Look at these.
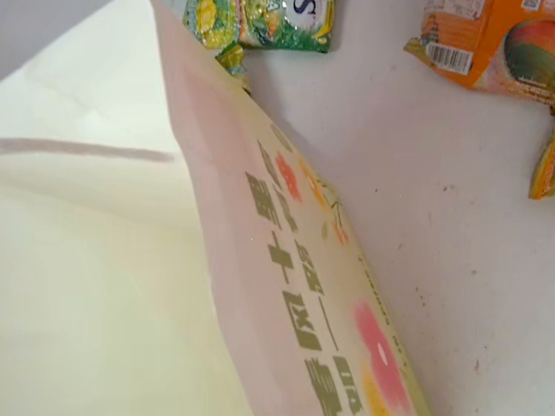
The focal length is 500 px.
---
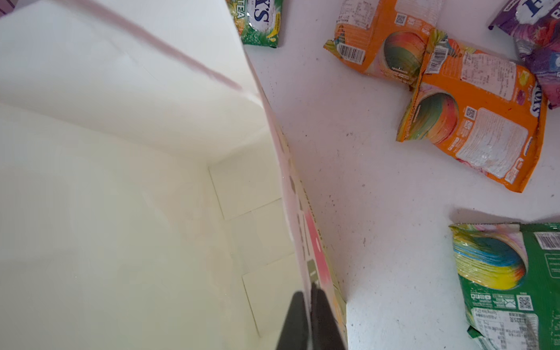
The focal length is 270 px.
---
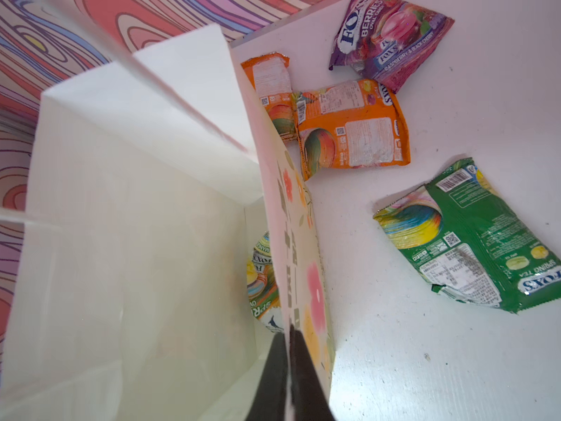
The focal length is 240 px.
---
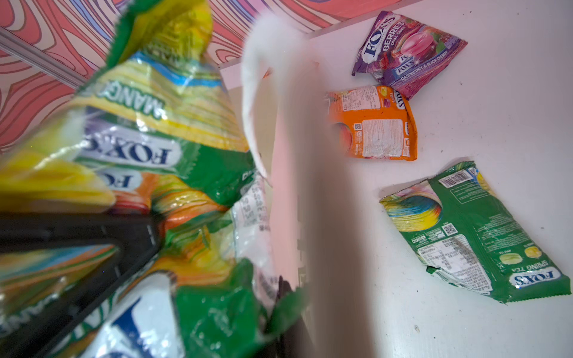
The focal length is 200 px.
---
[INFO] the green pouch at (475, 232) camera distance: 24.6 cm
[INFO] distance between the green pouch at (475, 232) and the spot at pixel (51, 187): 37.3 cm
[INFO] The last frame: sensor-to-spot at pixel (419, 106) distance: 33.6 cm
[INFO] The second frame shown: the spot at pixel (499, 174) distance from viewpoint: 27.6 cm
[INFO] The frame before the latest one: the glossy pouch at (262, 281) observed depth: 28.8 cm
